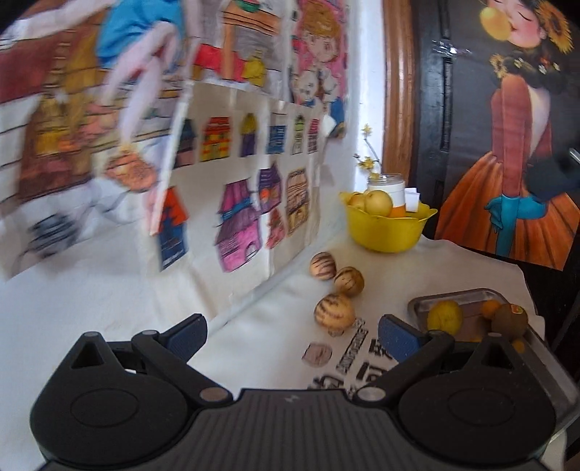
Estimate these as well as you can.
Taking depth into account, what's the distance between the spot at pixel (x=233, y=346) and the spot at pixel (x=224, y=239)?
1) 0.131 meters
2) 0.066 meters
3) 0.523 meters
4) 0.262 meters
1) 0.131 meters

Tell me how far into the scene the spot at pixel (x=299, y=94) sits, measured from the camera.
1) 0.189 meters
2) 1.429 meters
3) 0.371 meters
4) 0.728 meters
3) 0.371 meters

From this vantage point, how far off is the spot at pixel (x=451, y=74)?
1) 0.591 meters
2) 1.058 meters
1) 0.591 meters

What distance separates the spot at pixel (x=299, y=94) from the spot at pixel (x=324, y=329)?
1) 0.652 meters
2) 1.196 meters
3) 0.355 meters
3) 0.355 meters

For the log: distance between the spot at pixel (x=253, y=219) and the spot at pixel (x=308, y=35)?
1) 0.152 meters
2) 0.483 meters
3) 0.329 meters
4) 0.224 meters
3) 0.329 meters

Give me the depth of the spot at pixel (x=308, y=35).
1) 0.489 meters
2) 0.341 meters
2) 0.341 meters

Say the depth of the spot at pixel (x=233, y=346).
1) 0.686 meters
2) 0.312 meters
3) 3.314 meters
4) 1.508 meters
2) 0.312 meters

